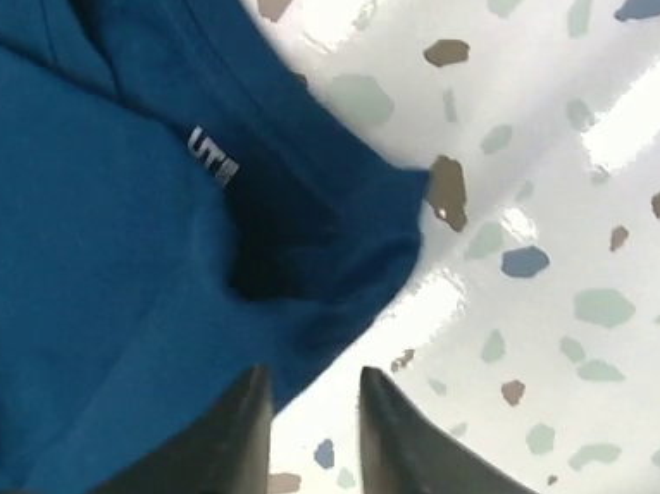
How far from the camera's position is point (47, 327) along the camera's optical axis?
0.958ft

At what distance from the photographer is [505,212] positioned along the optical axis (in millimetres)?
232

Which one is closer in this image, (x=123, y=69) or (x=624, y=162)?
(x=624, y=162)

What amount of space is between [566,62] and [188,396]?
0.18 metres

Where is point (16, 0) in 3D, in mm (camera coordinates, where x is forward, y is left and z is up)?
(242, 111, 87)

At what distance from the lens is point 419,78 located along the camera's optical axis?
22.3cm

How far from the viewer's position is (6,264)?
28.4cm

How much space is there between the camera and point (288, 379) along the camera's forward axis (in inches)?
9.94

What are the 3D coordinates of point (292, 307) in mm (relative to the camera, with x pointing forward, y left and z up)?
(248, 14, -22)

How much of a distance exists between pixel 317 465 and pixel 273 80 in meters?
0.16

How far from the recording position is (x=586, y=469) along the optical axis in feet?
0.85

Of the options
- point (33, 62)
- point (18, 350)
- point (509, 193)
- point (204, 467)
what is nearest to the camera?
point (204, 467)

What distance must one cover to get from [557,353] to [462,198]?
2.66 inches

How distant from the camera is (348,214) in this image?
9.51 inches

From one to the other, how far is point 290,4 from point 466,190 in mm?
84

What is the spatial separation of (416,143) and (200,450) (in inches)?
6.26

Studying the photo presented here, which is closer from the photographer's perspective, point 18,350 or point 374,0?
point 374,0

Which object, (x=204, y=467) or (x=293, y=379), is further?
(x=293, y=379)

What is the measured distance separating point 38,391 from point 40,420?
0.02 m

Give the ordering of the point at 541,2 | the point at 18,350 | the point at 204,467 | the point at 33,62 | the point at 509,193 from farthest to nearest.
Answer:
1. the point at 18,350
2. the point at 33,62
3. the point at 509,193
4. the point at 541,2
5. the point at 204,467

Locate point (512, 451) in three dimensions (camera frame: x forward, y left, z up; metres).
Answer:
(0.264, -0.072, -0.081)

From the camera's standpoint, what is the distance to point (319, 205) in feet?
0.80

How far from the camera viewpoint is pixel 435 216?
238 mm
